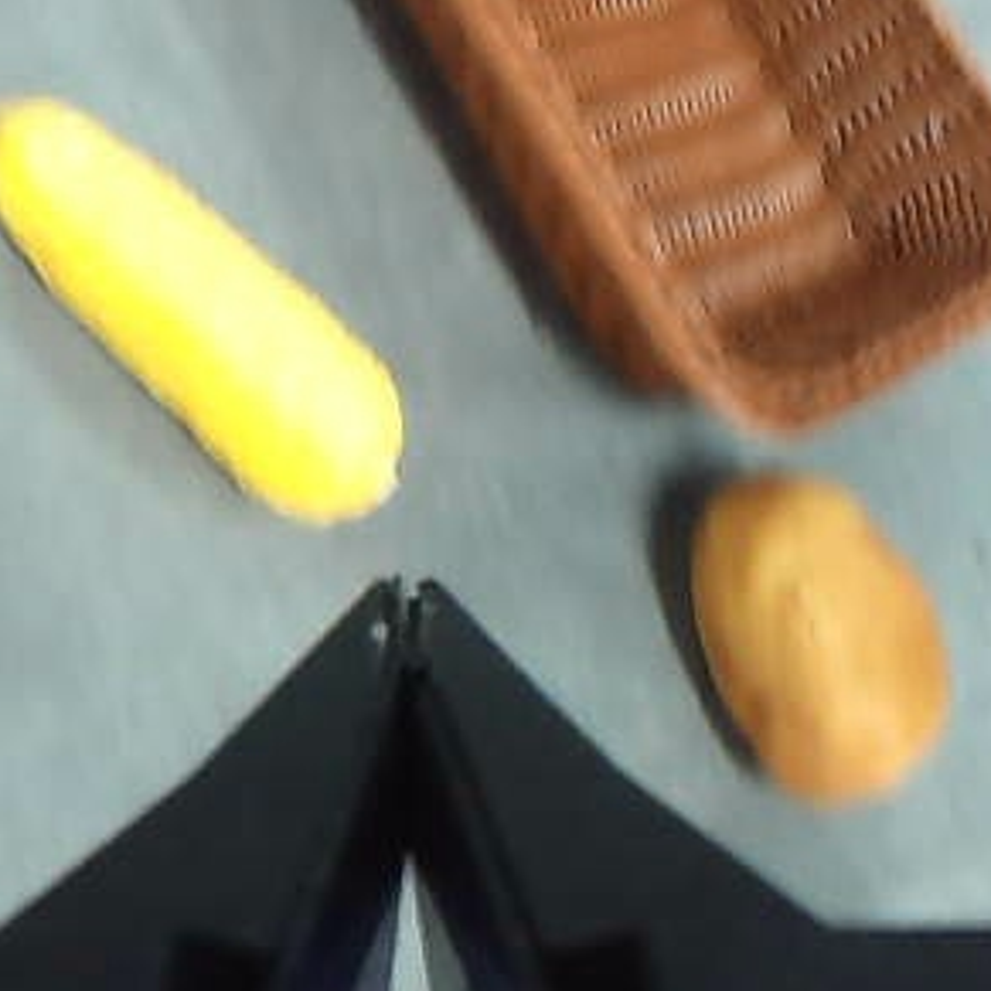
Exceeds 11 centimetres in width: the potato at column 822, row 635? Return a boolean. False
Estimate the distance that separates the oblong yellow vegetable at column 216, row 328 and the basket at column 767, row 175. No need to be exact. About 25 centimetres apart.
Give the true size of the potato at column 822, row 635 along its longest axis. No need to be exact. Estimated 9 centimetres.
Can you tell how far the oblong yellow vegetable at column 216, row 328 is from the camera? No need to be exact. Approximately 38 centimetres.
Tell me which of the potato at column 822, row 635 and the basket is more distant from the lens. The farther one is the basket.
